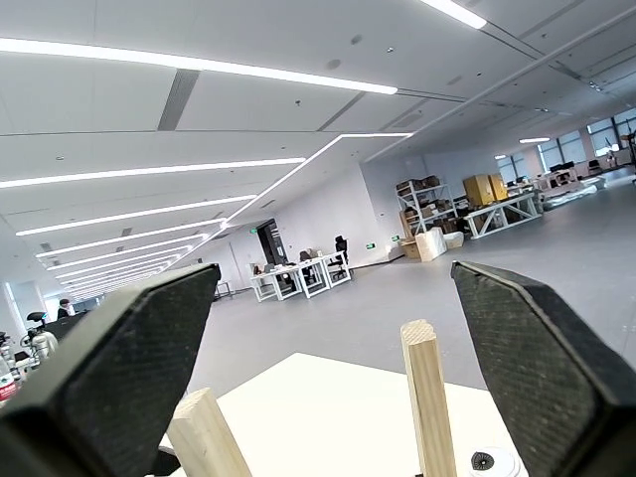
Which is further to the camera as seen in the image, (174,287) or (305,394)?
(305,394)

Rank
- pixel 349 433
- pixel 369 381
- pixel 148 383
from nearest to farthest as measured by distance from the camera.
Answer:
pixel 148 383 < pixel 349 433 < pixel 369 381

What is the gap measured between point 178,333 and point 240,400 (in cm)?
77.5

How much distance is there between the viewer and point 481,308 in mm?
83

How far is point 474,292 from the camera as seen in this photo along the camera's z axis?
0.284 ft

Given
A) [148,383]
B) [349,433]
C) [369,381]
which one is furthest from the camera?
[369,381]

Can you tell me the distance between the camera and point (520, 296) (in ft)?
0.218

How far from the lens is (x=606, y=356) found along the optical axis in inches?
2.07

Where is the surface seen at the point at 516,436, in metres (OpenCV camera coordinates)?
(0.043, 0.043, 0.070)

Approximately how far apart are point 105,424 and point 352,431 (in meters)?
0.518

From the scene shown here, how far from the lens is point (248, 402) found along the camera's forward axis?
0.718 meters

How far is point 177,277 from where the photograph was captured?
0.250 ft

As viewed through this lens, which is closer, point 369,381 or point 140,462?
point 140,462

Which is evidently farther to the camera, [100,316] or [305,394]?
[305,394]

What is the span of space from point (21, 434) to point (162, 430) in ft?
0.100

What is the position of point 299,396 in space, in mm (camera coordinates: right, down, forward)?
(-68, 316, 670)

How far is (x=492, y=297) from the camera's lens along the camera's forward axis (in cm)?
7.7

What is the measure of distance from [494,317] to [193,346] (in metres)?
0.080

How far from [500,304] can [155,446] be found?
8.6 centimetres

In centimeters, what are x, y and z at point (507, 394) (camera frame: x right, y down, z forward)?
(4.3, 3.4, 7.3)

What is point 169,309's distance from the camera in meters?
0.071

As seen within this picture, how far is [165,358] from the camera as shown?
0.070 metres

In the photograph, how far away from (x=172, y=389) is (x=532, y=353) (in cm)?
8.2
